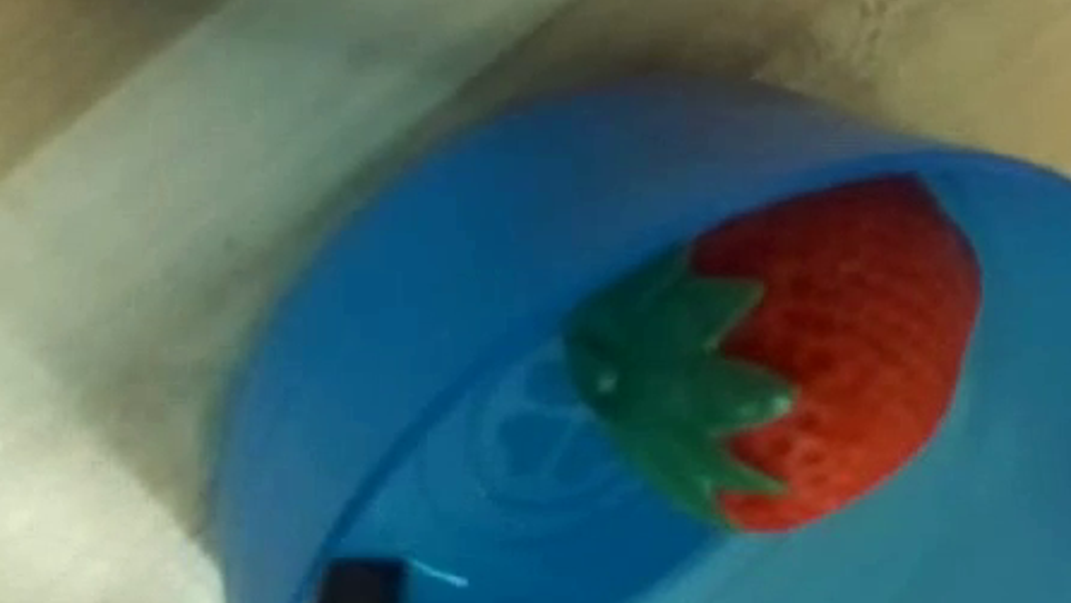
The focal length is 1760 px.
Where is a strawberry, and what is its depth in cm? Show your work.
Pixel: (769, 354)
Edges: (628, 454), (970, 249)
Apparent span = sqrt((970 - 628)^2 + (454 - 249)^2) = 399 px
Real span: about 4.6 cm
Depth = focal length * real span / apparent span = 1760 * 4.6 / 399 = 20.3 cm
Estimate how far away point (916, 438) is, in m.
0.199
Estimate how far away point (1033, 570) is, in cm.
23.9
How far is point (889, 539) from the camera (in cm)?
25.2
